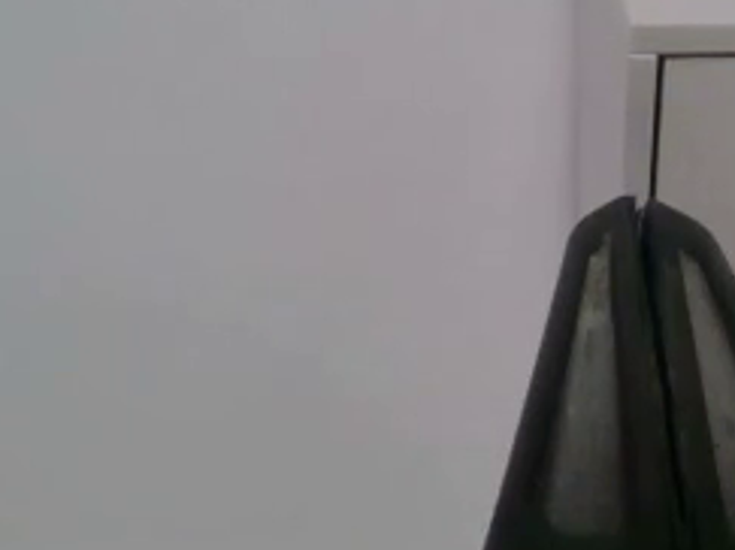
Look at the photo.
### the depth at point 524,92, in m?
The camera is 0.537 meters from point 524,92.

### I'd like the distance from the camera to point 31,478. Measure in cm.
75.8 centimeters from the camera.

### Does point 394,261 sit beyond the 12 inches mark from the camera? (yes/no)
Yes

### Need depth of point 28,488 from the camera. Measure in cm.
76.2 centimeters or so.

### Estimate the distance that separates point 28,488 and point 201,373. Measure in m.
0.177 meters

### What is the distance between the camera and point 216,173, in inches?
Estimated at 23.4 inches.

